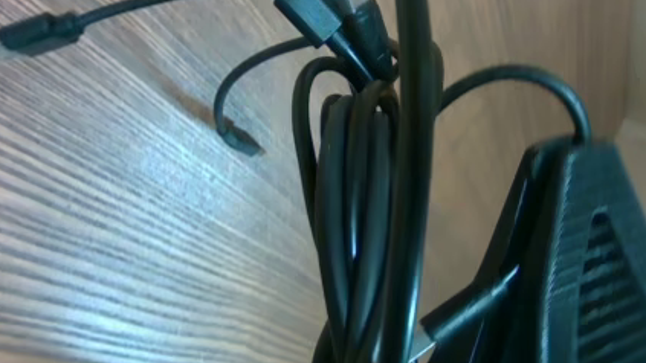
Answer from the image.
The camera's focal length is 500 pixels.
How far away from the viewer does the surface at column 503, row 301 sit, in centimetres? about 10.7 centimetres
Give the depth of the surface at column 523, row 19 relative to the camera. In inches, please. about 17.4 inches
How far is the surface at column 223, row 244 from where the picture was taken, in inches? about 12.1 inches
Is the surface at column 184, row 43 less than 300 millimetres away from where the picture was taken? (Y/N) Y
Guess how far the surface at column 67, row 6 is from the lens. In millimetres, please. about 202 millimetres
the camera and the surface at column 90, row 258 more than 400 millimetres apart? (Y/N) N
